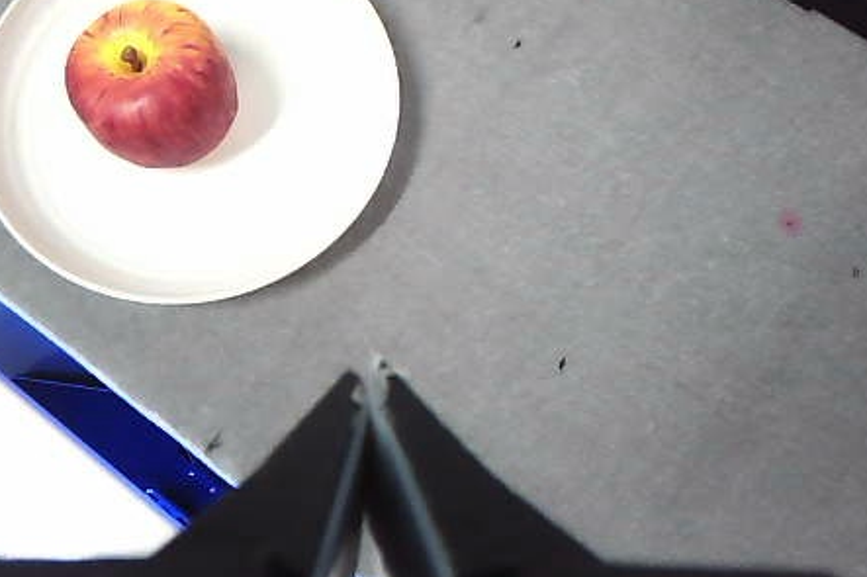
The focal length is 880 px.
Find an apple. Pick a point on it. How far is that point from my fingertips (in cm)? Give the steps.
Where the fingertips would meet: pixel (378, 390), depth ≈ 13.4 cm
Apple: pixel (149, 75), depth ≈ 37.1 cm
Forward = object depth − fingertip depth = 37.1 − 13.4 = 23.7 cm
Right of the fingertips ≈ -9.6 cm
Down from the fingertips ≈ -8.7 cm
Total distance = √(forward² + right² + down²) = √(23.7² + (-9.6)² + (-8.7)²) = 27.0 cm
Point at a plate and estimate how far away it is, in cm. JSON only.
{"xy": [218, 227], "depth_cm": 41.8}
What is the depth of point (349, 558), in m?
0.10
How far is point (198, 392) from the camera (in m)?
0.40
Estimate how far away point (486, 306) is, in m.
0.42
